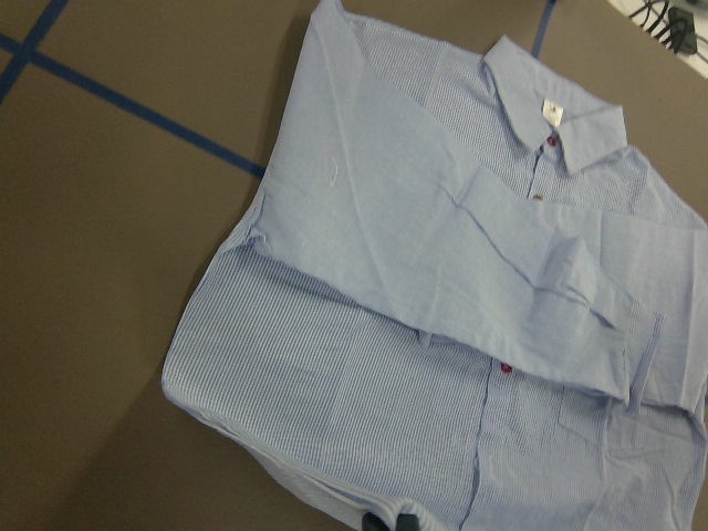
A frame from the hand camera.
- camera depth of the spot at pixel (500, 438): 18 in.
- depth to the spot at pixel (687, 25): 33 in.
- the spot at pixel (628, 102) ↔ the spot at pixel (500, 438) distance: 17 in.
- viewer distance to the spot at pixel (628, 102): 24 in.
